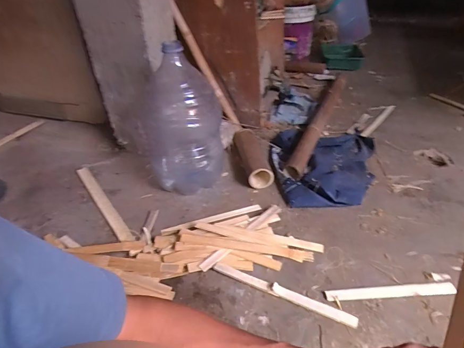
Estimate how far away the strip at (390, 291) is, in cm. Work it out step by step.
Endpoints: (325, 295), (455, 287)
Real size: about 30.7 cm
Apparent size = sqrt((455 - 325)^2 + (295 - 287)^2) = 130 px
Focal length: about 310 px
Distance = focal length * real size / apparent size = 310 * 30.7 / 130 = 73.2 cm
